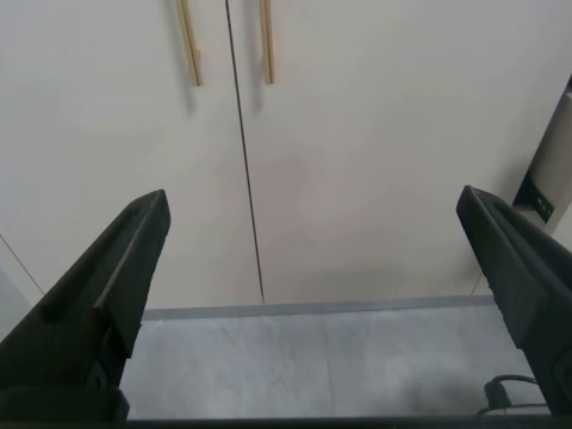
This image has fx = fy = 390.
I'm trying to tell which is farther from the camera, point [275, 287] or point [18, 89]. Format: JSON
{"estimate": "point [275, 287]"}
Check whether the distance from the camera to the cabinet doors at [360, 142] is below 800 millimetres. Format: JSON
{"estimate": true}
Compare the depth of point [434, 285] and point [51, 48]; which is closer to the camera? Format: JSON
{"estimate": "point [51, 48]"}
If you measured from the camera, would point [387, 324] or point [418, 79] be closer? Format: JSON
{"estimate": "point [418, 79]"}
please estimate depth for point [359, 180]
I need it in millimeters. Format: JSON
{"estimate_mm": 545}
